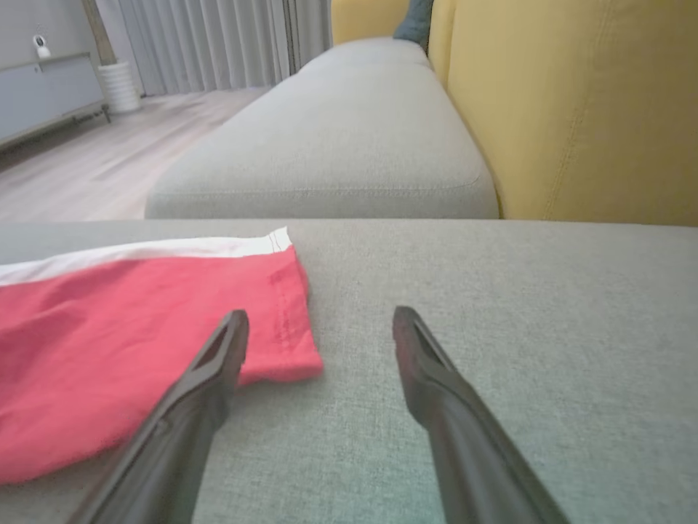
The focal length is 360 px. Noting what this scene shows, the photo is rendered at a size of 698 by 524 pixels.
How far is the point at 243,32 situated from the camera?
3290 millimetres

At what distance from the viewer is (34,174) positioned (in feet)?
5.85

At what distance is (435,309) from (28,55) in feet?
11.39

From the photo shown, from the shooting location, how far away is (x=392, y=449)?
0.486ft

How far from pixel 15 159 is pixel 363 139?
2.63 meters

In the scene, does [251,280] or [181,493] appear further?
[251,280]

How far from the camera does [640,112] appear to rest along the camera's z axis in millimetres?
371

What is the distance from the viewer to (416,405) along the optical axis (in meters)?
0.08

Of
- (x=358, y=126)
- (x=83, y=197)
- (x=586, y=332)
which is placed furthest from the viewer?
(x=83, y=197)

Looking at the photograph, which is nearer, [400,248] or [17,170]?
[400,248]

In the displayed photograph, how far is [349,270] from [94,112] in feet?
11.61

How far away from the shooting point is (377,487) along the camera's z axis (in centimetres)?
13.6

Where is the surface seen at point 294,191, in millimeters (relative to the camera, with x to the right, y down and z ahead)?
(-79, -101, 521)

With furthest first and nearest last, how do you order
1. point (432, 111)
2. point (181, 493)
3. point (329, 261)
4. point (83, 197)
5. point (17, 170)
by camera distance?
1. point (17, 170)
2. point (83, 197)
3. point (432, 111)
4. point (329, 261)
5. point (181, 493)

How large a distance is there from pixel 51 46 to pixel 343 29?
217.4 centimetres

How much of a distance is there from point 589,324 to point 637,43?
29.5cm

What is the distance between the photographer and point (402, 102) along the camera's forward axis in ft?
2.63

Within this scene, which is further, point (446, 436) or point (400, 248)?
point (400, 248)

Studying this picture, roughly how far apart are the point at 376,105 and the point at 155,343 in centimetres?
71.9

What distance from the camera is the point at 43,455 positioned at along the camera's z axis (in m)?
0.13

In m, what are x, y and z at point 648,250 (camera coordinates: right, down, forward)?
(0.226, -0.008, 0.286)

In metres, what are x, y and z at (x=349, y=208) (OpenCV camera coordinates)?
(0.000, -0.074, 0.513)

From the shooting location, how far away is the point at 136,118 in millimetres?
2749
